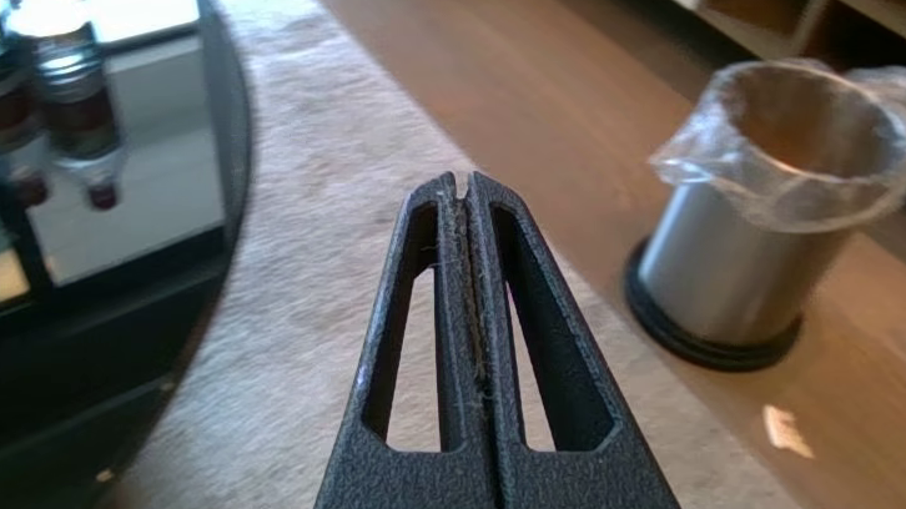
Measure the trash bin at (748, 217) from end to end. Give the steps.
Physical size ~ 37.5 cm
Opposite edges: (656, 339), (861, 71)
Size in pixels = sqrt((861 - 656)**2 + (339 - 71)**2) = 337 px
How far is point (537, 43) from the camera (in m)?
1.45
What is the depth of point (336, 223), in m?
1.11
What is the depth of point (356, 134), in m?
1.24
